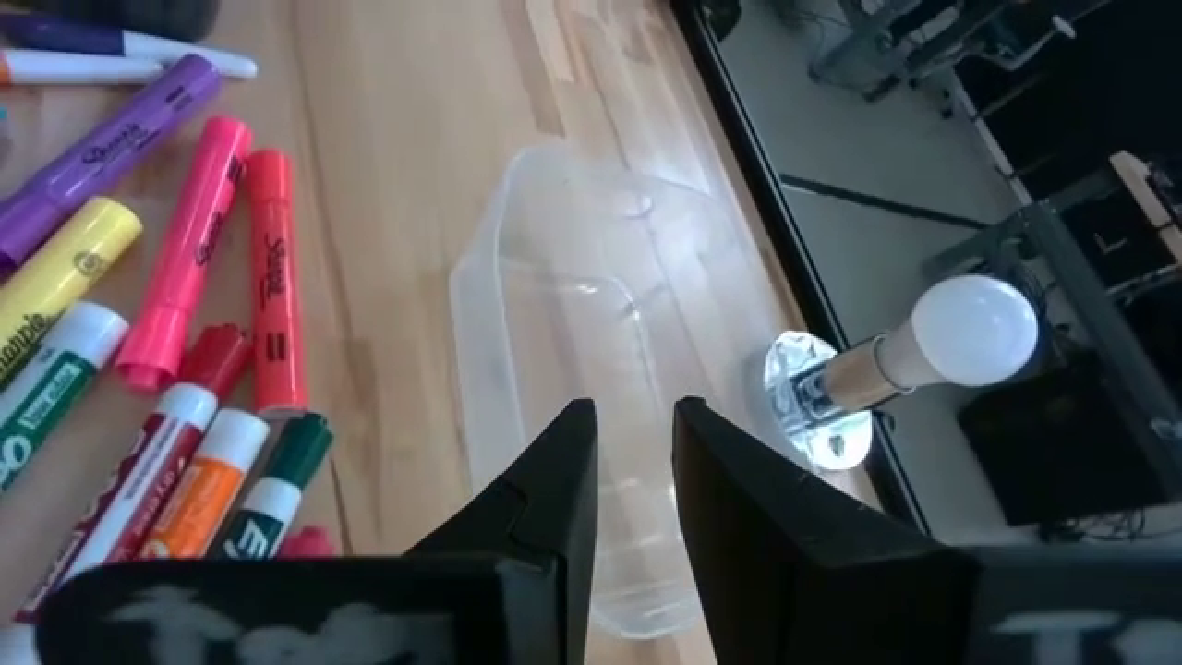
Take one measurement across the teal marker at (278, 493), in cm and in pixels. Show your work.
Real span ≈ 1.6 cm
Opposite edges: (258, 481), (299, 506)
Span in pixels = √((299 - 258)² + (506 - 481)²) = 48 px
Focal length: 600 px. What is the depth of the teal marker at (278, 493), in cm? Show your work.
Depth = focal length · real span / span in pixels = 600 · 1.6 / 48 = 20.0 cm
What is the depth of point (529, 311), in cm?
32.2
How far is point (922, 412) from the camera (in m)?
2.264
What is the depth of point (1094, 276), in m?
2.338
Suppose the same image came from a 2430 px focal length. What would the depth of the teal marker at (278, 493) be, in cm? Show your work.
Depth = focal length · real span / span in pixels = 2430 · 1.6 / 48 = 81.0 cm
